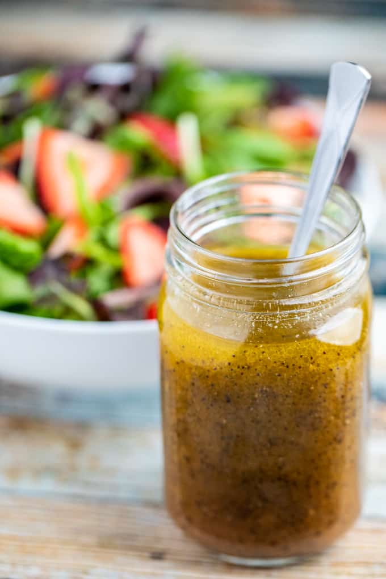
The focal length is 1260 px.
Camera distance of the metal spoon at pixel (x=331, y=144), in centimetres? Use a full sentence.
Answer:
The range from the camera to the metal spoon at pixel (x=331, y=144) is 44 centimeters.
Could you estimate how far the jar rim at pixel (x=255, y=180) is from the camera, in centimetres? Use a full sentence.
Answer:
In camera coordinates, the jar rim at pixel (x=255, y=180) has a depth of 49 centimeters.
Which is closest to the camera between the mason jar at pixel (x=263, y=368) and the red strawberry slice at pixel (x=61, y=177)? Use a full sentence.
Answer:
Comparing the mason jar at pixel (x=263, y=368) with the red strawberry slice at pixel (x=61, y=177), the nearer to the camera is the mason jar.
Is pixel (x=75, y=415) farther from the camera than pixel (x=264, y=41)? Return a boolean.
Answer:
false
What is the Euclidean distance between the red strawberry slice at pixel (x=61, y=177) and the jar rim at pixel (x=255, y=180), in centimetres? Use a full sentence.
Answer:
The segment joining the red strawberry slice at pixel (x=61, y=177) and the jar rim at pixel (x=255, y=180) has a length of 20 centimeters.
how far away is the mason jar at pixel (x=263, y=368) from the metal spoon at pixel (x=331, y=144)
(Unit: centimetres) Use a full sentence.
Answer:
The direct distance between the metal spoon at pixel (x=331, y=144) and the mason jar at pixel (x=263, y=368) works out to 8 centimeters.
Depth reading at pixel (x=141, y=78), in centimetres? Tell me briefly.
Answer:
From the lens, pixel (x=141, y=78) is about 75 centimeters away.
